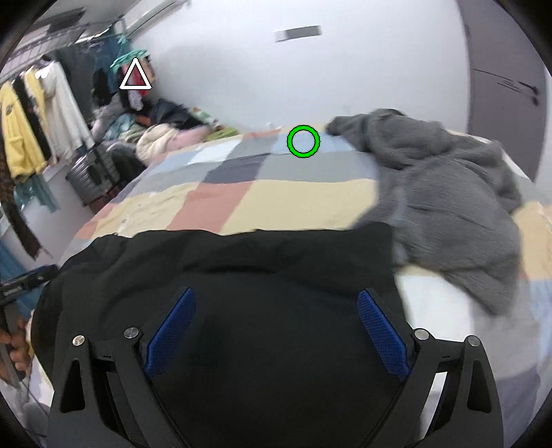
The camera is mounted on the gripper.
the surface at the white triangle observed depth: 1018 mm.
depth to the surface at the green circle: 649 mm.
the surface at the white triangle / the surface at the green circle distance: 1530 mm.
